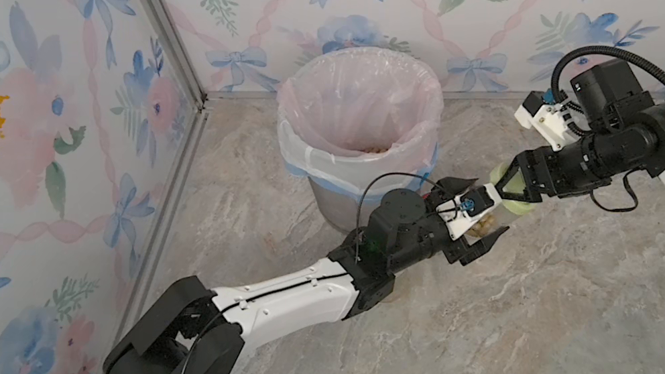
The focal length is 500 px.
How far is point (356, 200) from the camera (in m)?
0.82
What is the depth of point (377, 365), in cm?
84.0
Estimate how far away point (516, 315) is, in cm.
89.8
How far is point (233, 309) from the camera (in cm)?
47.9
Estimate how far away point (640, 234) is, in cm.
99.7
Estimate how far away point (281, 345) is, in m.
0.86
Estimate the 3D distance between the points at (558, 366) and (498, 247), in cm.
23.2
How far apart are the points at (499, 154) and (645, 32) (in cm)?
42.8
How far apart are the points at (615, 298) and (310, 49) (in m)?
0.82
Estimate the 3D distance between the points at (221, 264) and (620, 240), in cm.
77.8
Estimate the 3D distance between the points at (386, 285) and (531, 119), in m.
0.29
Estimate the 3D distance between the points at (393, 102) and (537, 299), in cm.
44.9
